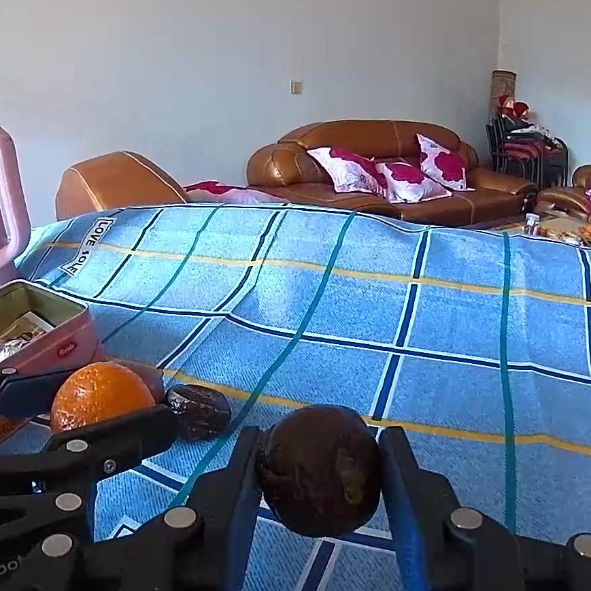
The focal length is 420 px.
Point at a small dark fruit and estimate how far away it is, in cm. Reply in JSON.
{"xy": [200, 409], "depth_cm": 21.0}
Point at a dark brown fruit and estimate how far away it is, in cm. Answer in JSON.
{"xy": [321, 479], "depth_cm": 9.8}
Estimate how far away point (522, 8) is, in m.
2.92
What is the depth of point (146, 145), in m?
2.08
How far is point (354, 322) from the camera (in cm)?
32.7
